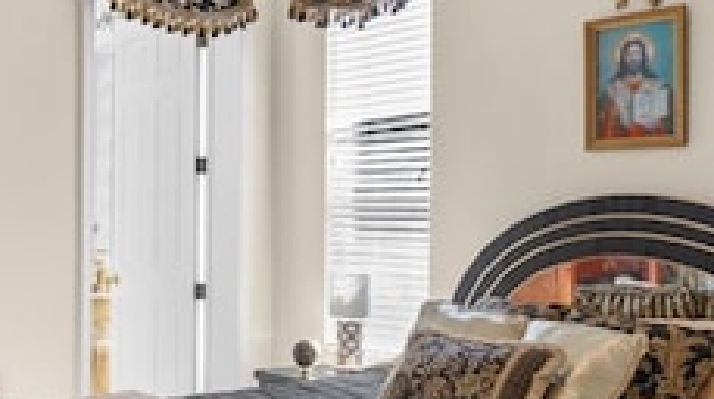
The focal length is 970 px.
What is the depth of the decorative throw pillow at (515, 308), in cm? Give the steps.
Edges: (472, 306), (569, 312)
Real span ≈ 31.1 cm
Apparent span = √((569 − 472)² + (312 − 306)²) = 97 px
Distance from the camera = focal length × real span ÷ apparent span = 970 × 31.1 ÷ 97 = 311.0 cm
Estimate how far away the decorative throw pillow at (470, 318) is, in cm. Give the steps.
Edges: (416, 316), (527, 326)
Real span ≈ 33.8 cm
Apparent span = √((527 − 416)² + (326 − 316)²) = 111 px
Distance from the camera = focal length × real span ÷ apparent span = 970 × 33.8 ÷ 111 = 295.4 cm
